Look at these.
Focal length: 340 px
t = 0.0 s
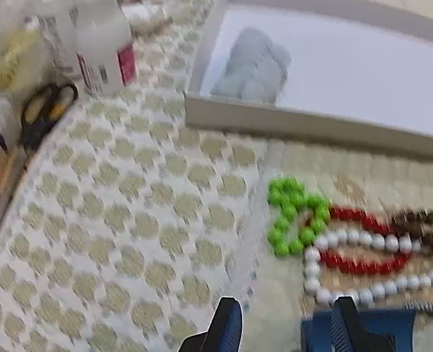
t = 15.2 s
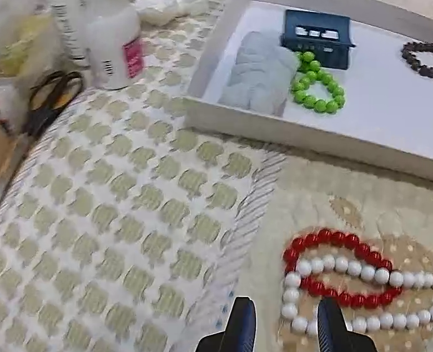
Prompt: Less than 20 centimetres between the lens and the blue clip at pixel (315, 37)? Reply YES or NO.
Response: NO

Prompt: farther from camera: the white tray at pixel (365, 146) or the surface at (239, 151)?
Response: The surface at (239, 151)

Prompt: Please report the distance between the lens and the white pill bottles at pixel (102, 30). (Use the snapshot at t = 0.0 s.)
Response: 24.6 centimetres

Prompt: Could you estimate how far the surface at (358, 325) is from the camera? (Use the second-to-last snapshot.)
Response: 8.8 centimetres

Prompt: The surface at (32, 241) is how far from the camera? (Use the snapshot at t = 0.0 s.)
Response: 22.1 centimetres

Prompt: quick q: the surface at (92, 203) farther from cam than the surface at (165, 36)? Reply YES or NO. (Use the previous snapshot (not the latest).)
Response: NO

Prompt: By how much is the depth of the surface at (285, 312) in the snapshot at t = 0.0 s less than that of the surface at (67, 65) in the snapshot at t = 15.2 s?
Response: 11.9 centimetres

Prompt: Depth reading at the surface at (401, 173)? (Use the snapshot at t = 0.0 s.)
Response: 24.3 centimetres

